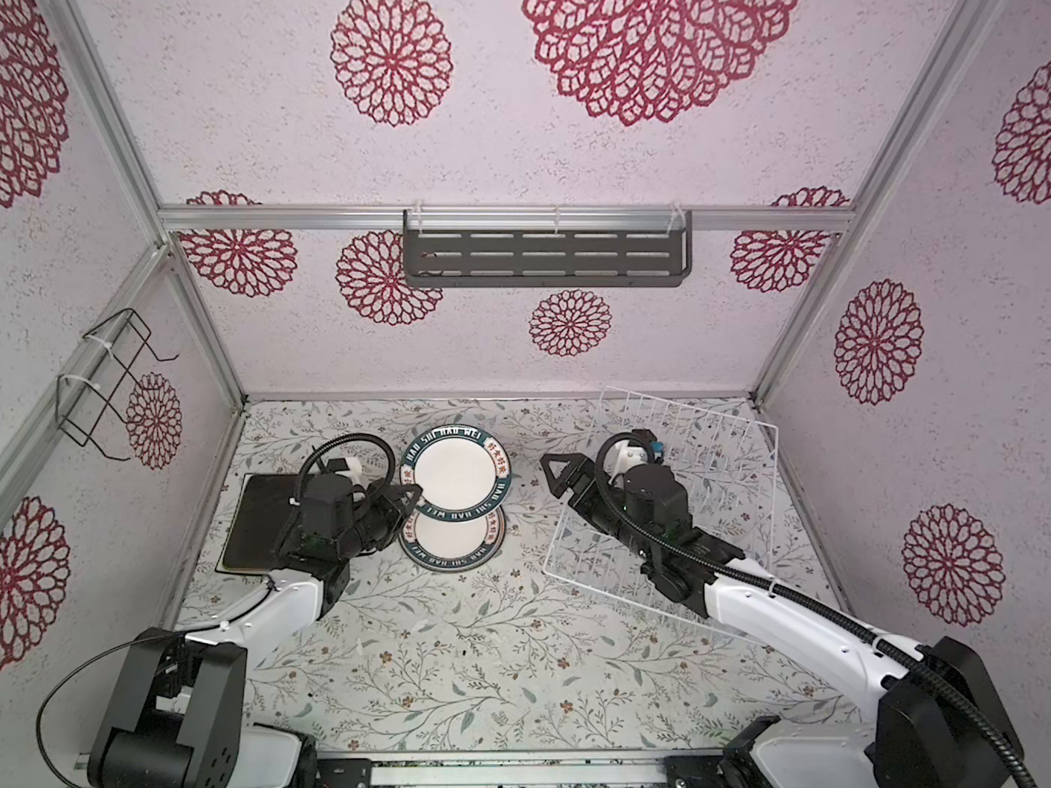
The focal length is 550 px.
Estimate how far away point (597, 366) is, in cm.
123.6
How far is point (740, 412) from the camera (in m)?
1.216
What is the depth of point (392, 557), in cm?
98.7
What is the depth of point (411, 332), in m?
1.154
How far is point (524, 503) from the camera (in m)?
1.064
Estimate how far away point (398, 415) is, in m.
1.207
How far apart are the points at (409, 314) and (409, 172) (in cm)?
28.6
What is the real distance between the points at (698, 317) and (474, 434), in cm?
56.3
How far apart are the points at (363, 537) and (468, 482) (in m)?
0.207
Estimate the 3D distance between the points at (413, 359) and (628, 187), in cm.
53.7
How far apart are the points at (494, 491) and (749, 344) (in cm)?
68.4
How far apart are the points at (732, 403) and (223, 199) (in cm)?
108.9
